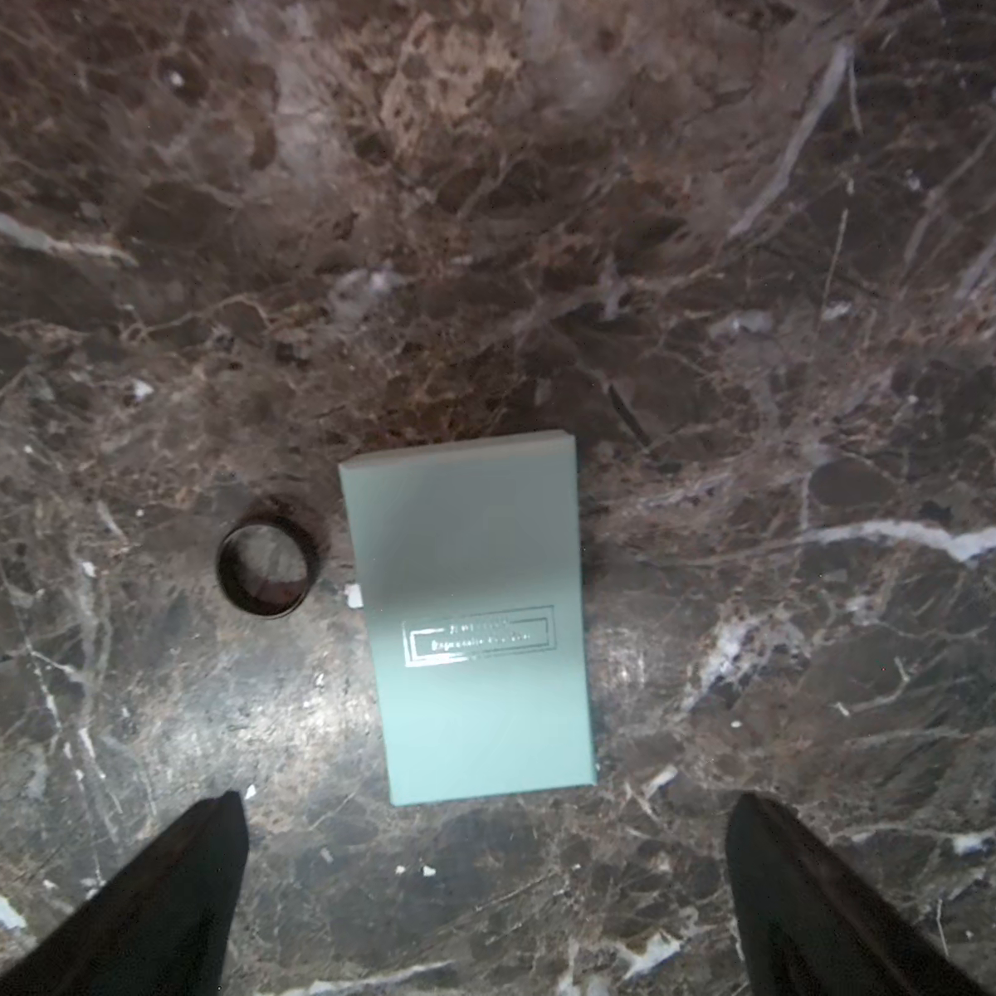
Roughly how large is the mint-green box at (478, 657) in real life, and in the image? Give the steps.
Physical size ≈ 8.0 cm
Opposite edges: (455, 443), (494, 794)
Apparent size = √((494 - 455)² + (794 - 443)²) = 353 px
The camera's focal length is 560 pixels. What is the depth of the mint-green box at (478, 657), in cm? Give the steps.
Distance = focal length × physical size / apparent size = 560 × 8.0 / 353 = 12.7 cm
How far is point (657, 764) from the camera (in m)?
0.16
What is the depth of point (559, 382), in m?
0.13
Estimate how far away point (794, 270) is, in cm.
13.0
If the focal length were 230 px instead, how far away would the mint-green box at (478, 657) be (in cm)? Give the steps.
Distance = focal length × physical size / apparent size = 230 × 8.0 / 353 = 5.2 cm
